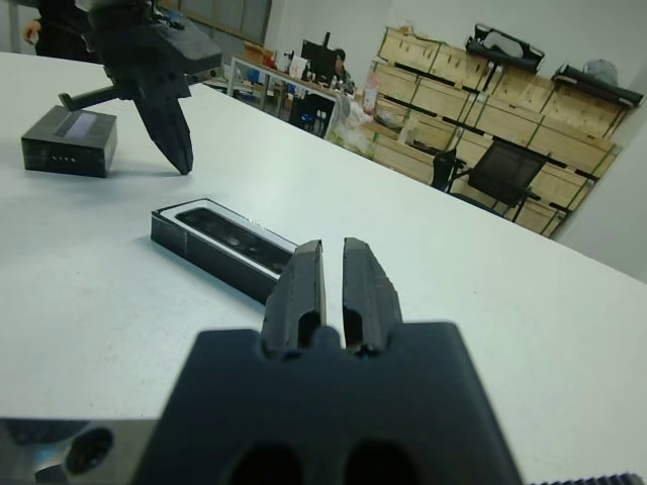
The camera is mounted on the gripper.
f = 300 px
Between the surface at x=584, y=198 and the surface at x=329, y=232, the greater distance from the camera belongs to the surface at x=584, y=198.
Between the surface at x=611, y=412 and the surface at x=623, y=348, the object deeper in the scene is the surface at x=623, y=348.
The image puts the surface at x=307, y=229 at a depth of 0.296 metres.
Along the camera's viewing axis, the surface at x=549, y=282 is 0.399 metres out.
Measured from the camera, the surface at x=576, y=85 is 2.527 metres away.
